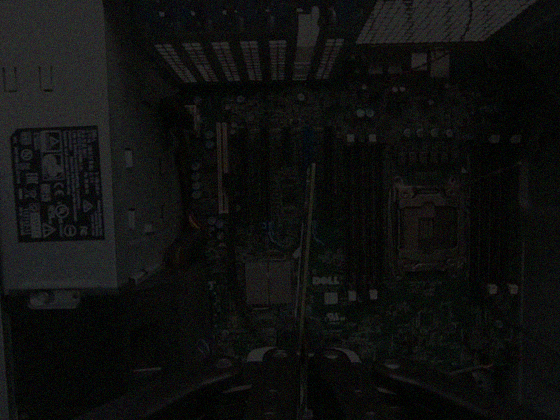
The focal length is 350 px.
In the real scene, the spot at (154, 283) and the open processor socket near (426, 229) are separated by 256mm, point to point.
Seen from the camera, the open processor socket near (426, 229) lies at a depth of 338mm.
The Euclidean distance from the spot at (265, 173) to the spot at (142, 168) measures 121mm.
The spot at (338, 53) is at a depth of 264mm.
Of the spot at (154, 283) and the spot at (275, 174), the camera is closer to the spot at (154, 283).
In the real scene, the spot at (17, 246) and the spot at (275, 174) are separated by 213mm, point to point.
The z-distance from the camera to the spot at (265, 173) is 329mm.
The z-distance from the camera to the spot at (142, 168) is 241mm.
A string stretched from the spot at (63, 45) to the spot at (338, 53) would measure 184mm.
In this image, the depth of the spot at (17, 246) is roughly 195mm.
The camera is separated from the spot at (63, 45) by 188mm.
